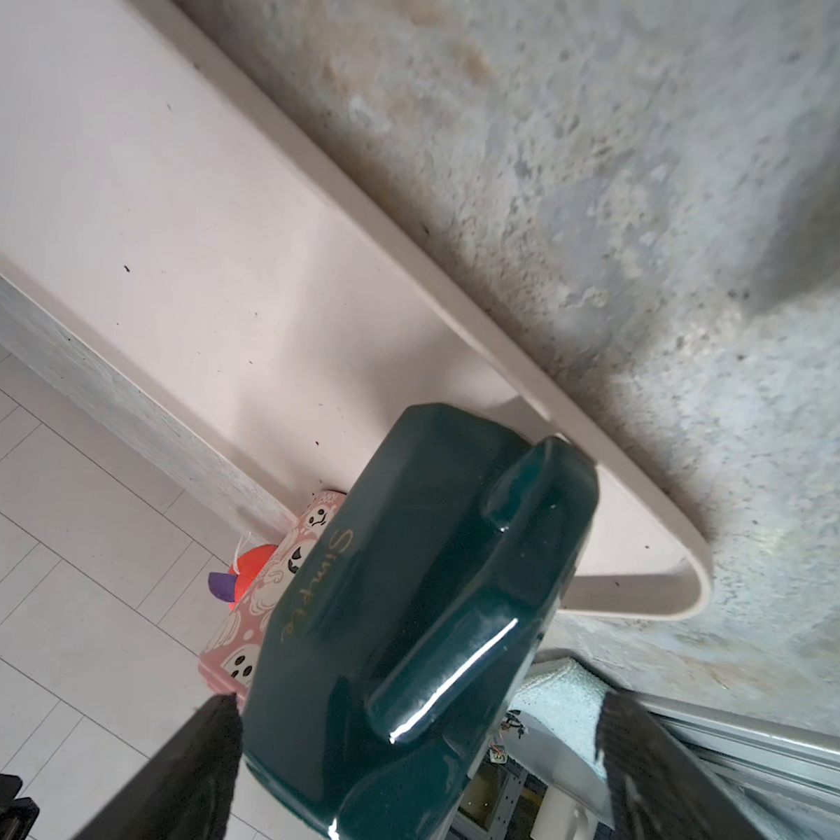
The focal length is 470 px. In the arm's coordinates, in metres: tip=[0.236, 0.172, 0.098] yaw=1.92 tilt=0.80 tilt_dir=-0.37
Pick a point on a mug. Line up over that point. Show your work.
Mug: pixel (408, 617)
Going straight down, the gripper lands at: (462, 631)
Gap right in the picture ≈ -0.014 m
Gap up in the picture ≈ -0.020 m (measured parallel to the ground, though from here the point appears above the landing spot)
Picture right, in the arm's axes = (cos(yaw), sin(yaw)) = (cos(1.92), sin(1.92)) = (-0.342, 0.940)
Picture up, in the arm's axes = (-sin(yaw), cos(yaw)) = (-0.940, -0.342)
Move = gap right × picture right + gap up × picture up = -0.014 × (-0.342, 0.940) + (-0.020) × (-0.940, -0.342) = (0.024, -0.006) m
Goal = tip + move = (0.236, 0.172) + (0.024, -0.006) = (0.260, 0.166) m
Distance to move = √(0.024² + (-0.006)²) = 0.025 m
Lined up before the move (within 0.02 m)? 0.025 ≥ 0.02, so no
